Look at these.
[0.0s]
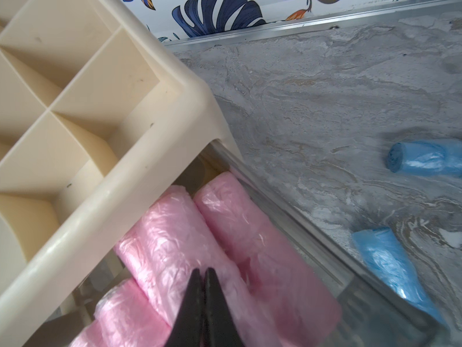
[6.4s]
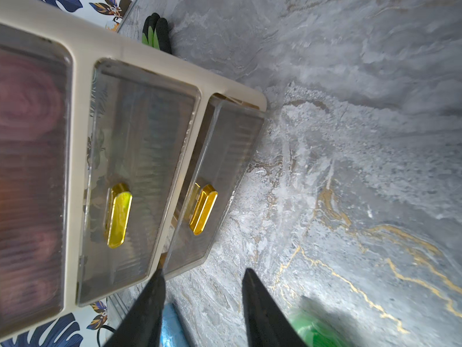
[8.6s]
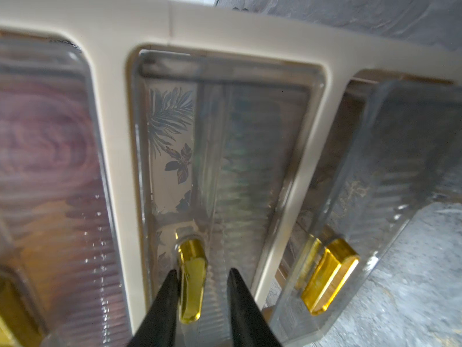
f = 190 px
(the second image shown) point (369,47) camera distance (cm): 14.7
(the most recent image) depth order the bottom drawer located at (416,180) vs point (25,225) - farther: bottom drawer located at (416,180)
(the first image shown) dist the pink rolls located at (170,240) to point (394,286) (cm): 25.5
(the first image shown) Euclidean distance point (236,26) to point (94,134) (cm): 46.7
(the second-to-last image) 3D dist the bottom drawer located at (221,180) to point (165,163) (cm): 6.2
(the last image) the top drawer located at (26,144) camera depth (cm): 4.9
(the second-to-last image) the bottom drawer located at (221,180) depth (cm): 18.6
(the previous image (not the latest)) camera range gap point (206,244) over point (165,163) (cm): 9.1
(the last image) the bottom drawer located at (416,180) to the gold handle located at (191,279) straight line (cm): 12.6
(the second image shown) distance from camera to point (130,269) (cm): 17.0
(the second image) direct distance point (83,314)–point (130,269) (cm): 64.1
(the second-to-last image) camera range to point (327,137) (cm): 16.5
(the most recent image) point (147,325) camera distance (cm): 6.0
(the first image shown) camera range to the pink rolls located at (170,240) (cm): 9.9
